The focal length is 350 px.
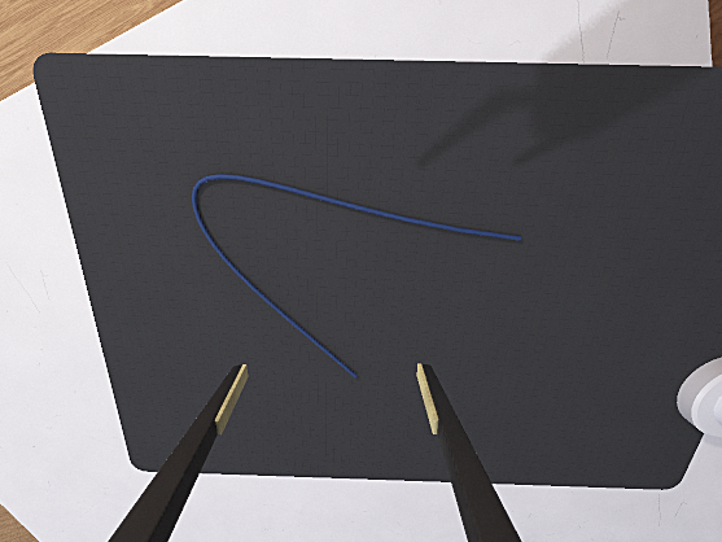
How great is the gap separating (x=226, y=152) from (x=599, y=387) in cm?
44.0

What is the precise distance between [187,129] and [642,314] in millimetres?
454

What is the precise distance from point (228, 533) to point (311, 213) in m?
0.444

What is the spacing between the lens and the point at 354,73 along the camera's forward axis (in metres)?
0.275

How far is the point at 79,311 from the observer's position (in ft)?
1.119

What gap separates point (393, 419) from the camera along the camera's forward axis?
0.390 metres

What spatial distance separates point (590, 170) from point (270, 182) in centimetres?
27.4

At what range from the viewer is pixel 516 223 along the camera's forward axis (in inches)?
12.52

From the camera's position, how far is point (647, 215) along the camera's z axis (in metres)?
0.318

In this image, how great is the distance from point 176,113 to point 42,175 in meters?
0.139

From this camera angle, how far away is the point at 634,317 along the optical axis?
0.352 meters

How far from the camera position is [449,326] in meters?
0.352

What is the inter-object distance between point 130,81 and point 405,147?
22.9 cm

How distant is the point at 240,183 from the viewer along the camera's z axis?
0.987 ft

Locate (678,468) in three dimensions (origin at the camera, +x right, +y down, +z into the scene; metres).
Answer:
(0.369, 0.230, 0.420)

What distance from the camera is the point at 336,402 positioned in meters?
0.382

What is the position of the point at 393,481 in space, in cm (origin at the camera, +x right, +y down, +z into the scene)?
(3.9, 25.6, 42.4)

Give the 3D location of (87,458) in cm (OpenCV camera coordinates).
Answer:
(-33.2, 22.6, 40.6)
